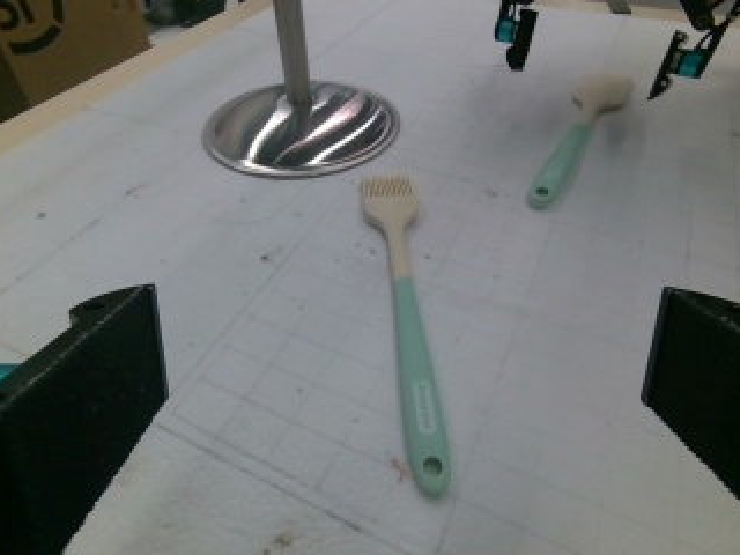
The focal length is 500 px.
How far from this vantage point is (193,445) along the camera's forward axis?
19.8 centimetres

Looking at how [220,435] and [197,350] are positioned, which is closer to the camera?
[220,435]

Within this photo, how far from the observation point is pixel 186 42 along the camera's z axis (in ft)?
1.70

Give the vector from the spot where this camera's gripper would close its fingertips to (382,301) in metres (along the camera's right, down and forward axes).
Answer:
(0.000, 0.005, 0.139)

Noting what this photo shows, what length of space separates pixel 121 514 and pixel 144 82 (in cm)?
39.1

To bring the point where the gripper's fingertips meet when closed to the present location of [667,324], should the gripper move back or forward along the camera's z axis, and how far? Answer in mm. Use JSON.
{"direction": "back", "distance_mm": 20}

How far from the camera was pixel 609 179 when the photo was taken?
0.33m

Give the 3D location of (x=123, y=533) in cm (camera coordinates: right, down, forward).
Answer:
(-8.8, 9.1, 17.4)

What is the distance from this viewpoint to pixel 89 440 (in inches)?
2.71

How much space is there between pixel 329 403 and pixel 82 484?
0.487 ft

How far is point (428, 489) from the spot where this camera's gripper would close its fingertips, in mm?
99

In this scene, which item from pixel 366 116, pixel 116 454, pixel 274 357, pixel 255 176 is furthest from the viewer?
pixel 366 116

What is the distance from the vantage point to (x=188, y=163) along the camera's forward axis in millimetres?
348

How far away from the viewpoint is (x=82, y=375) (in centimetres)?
6.8

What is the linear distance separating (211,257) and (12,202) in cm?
15.5

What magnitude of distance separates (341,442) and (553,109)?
1.041 feet

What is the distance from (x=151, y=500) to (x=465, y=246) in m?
0.19

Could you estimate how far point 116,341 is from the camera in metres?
0.08

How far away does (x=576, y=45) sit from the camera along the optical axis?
1.597 ft

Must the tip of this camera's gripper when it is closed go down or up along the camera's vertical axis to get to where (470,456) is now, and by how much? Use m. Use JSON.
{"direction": "down", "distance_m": 0.062}

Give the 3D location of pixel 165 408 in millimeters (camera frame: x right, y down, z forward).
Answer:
(-87, 55, 210)

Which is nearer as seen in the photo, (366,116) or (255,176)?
(255,176)

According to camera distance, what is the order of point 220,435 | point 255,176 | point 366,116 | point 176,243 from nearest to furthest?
point 220,435
point 176,243
point 255,176
point 366,116

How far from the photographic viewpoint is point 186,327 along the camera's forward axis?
24.1cm

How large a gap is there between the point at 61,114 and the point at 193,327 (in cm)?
28.9

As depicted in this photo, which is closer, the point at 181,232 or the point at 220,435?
the point at 220,435

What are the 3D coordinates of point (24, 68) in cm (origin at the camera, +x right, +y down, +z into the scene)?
(-98.0, -59.3, 138.0)
